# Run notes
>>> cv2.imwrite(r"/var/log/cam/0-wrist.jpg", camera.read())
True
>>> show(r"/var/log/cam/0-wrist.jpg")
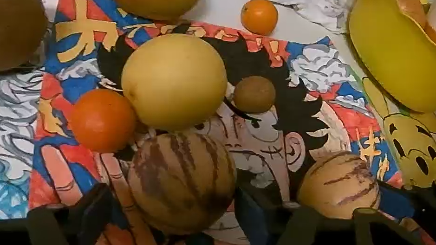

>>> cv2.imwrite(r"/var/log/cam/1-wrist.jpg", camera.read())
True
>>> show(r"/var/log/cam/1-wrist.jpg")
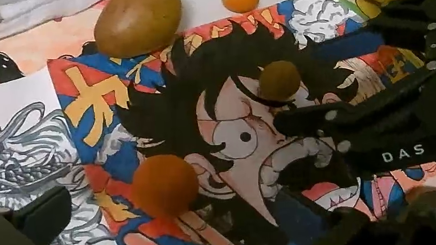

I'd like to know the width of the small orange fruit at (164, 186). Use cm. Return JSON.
{"value_cm": 3.2}
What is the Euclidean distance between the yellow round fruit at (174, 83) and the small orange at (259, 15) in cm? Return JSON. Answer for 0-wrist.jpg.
{"value_cm": 16.2}
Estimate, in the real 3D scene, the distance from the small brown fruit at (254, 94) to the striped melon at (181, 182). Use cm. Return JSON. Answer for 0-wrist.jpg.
{"value_cm": 10.8}
